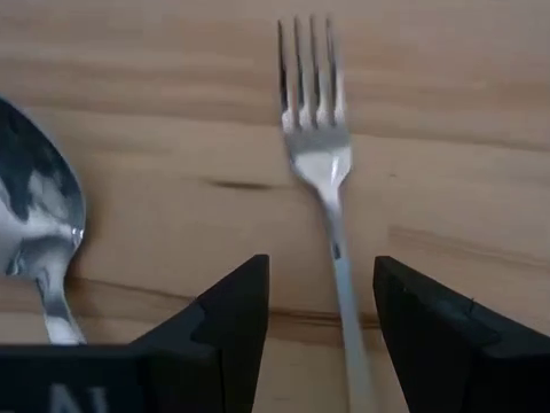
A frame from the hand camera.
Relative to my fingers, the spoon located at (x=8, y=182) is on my left.
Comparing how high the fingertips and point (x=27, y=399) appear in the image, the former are higher.
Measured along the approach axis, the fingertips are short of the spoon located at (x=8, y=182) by 9 millimetres.
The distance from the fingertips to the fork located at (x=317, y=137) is 48 millimetres.
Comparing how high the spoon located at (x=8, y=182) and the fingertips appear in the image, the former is higher.
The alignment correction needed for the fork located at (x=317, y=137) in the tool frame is 2 millimetres to the left and 35 millimetres up.
